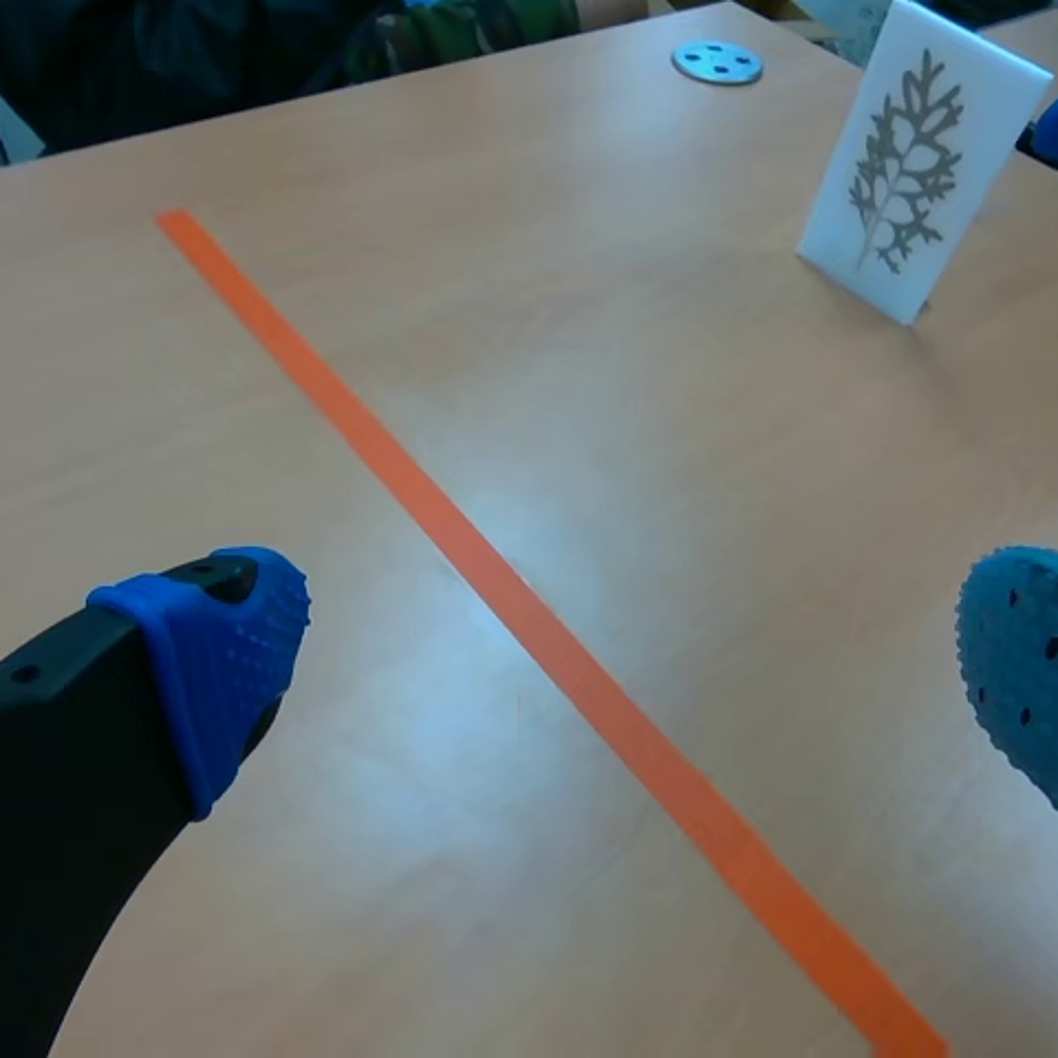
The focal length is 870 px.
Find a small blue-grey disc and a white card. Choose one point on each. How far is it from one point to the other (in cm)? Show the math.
Small blue-grey disc: pixel (717, 60), depth ≈ 66.0 cm
White card: pixel (922, 159), depth ≈ 43.1 cm
Offset across the image ≈ 18.9 cm
Depth offset = 66.0 - 43.1 = 22.9 cm
Distance = √(offset across the image² + depth offset²) = √(18.9² + 22.9²) = 29.7 cm
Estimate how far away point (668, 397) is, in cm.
43.4
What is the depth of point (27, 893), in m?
0.073
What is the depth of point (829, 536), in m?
0.391
